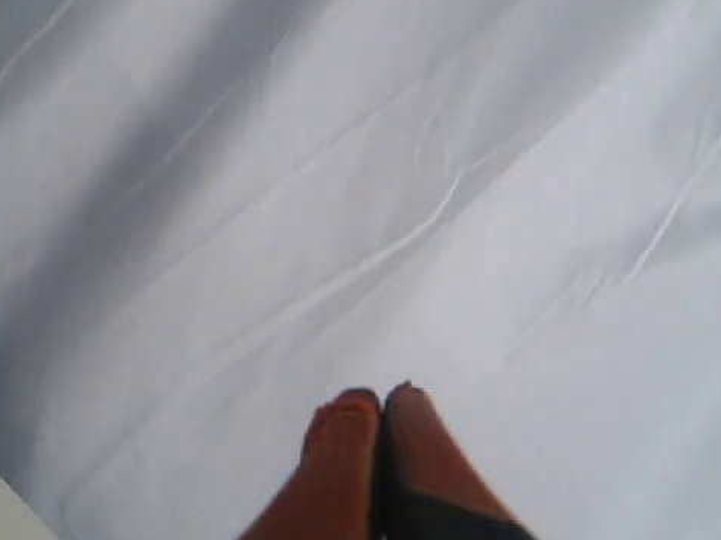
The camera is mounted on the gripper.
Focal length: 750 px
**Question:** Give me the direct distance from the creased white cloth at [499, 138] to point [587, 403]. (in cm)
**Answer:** 29.5

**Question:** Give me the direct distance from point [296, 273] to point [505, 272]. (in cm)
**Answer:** 21.0

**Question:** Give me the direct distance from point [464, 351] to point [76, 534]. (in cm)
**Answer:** 41.3

